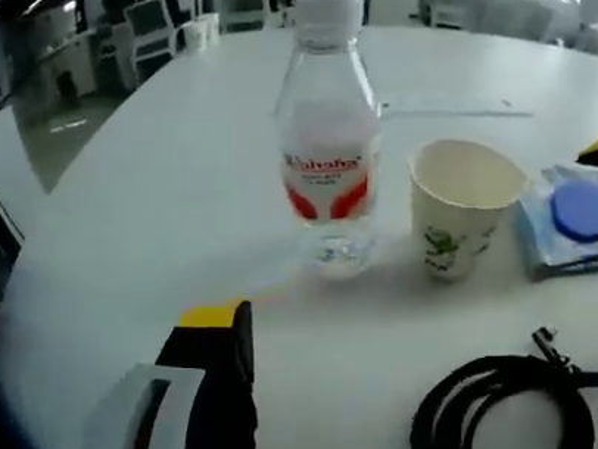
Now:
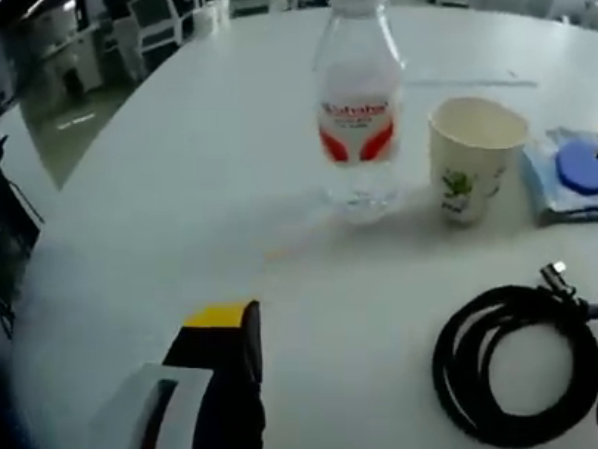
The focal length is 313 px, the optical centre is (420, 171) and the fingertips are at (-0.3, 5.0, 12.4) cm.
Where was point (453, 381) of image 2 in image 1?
out of view
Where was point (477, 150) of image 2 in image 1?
[464, 209]
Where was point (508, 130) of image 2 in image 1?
[501, 182]
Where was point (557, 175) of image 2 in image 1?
[552, 222]
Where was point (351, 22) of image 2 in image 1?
[317, 58]
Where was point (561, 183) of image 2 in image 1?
[557, 230]
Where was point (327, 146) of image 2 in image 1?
[294, 202]
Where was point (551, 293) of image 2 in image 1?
[543, 362]
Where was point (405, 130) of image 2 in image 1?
[383, 181]
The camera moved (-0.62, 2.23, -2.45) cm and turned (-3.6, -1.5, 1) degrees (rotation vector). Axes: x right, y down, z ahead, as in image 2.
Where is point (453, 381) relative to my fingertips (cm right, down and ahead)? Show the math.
In image 1: out of view, so can't triangulate
Estimated depth ≈ 14.4 cm
Right of the camera ≈ 1.8 cm
Down from the camera ≈ 11.6 cm
Offset = (right, down, depth) − fingertips = (1.8, 11.6, 14.4) − (-0.3, 5.0, 12.4) = (2.1, 6.6, 2.0) cm
Between the fingers? no
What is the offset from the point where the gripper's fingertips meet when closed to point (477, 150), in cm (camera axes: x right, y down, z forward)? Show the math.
In image 1: (464, 209)
Lens distortion: small
With the camera's turn undone = (464, 209) rotated by (3.6, 1.5, -1) degrees = (473, 188)
Disparity in y = 188 − 150 = 38 px
Pixels from centre = 188 − 171 = 17 px
Depth = (focal length × move down − pixels from centre × move ahead) ÷ disparity = (313 × 2.23 − 17 × (-2.45)) ÷ 38 = (697.99 − (-41.65)) ÷ 38 = 739.64 ÷ 38 = 19.5 cm
Right of the camera = (x − centre x) × depth ÷ focal length = (477 − 420) × 19.5 ÷ 313 = 3.6 cm
Down from the camera = (y − centre y) × depth ÷ focal length = (150 − 171) × 19.5 ÷ 313 = -1.3 cm
Offset = (right, down, depth) − fingertips = (3.6, -1.3, 19.5) − (-0.3, 5.0, 12.4) = (3.9, -6.3, 7.1) cm
Between the fingers? no
